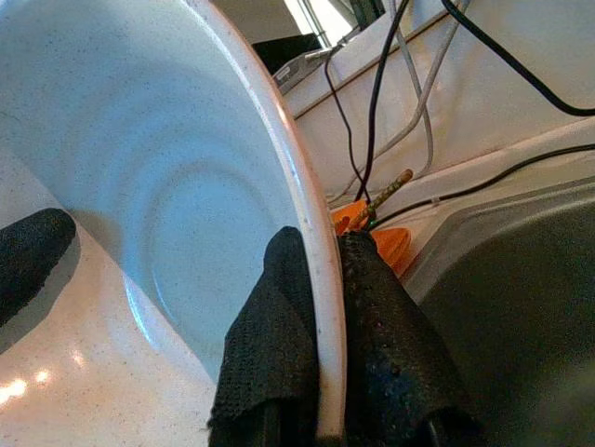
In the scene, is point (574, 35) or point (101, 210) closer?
point (101, 210)

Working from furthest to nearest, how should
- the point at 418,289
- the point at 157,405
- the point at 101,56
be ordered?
the point at 418,289
the point at 157,405
the point at 101,56

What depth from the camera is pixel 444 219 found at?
42.7cm

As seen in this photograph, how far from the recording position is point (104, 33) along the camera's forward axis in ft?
0.333

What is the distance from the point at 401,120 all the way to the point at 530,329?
0.913 ft

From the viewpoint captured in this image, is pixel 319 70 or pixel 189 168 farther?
pixel 319 70

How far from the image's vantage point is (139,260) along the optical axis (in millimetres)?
144

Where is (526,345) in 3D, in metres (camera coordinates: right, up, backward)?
(0.207, -0.114, -0.335)

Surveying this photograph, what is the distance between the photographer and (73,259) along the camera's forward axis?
0.148 meters

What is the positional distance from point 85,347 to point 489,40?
0.363 meters

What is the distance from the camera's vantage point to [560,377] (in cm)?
33.3

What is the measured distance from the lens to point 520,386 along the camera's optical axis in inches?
12.97

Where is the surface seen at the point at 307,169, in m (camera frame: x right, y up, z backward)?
(0.002, 0.008, -0.061)

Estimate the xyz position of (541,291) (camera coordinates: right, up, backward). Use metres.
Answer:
(0.220, -0.065, -0.333)

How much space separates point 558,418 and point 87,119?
0.410 meters

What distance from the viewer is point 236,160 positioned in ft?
0.362

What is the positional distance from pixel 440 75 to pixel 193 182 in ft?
1.280

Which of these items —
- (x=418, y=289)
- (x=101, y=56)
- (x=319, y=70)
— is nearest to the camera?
(x=101, y=56)

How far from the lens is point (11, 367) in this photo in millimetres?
141

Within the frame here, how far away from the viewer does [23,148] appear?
136 mm

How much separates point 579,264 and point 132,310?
1.172 feet

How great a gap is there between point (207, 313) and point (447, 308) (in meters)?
0.250
